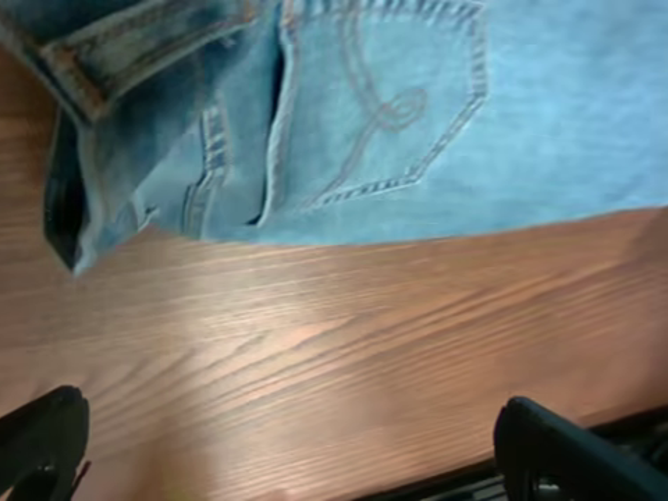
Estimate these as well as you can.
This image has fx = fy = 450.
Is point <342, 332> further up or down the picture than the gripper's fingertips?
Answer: up
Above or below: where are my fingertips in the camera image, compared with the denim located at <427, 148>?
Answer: below
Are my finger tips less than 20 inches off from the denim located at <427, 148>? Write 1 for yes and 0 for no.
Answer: 1
